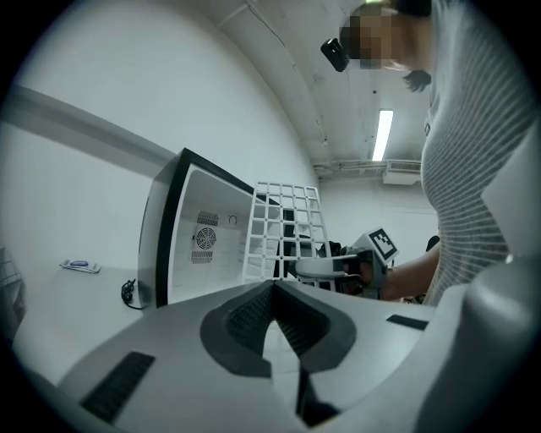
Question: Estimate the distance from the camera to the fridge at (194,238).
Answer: Around 0.415 m.

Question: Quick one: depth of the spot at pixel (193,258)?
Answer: Approximately 0.410 m.

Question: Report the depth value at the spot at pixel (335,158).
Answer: The spot at pixel (335,158) sits about 2.902 m away.

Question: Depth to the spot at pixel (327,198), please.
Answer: It's 3.598 m away.

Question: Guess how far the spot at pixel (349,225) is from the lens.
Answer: Maybe 3.121 m.

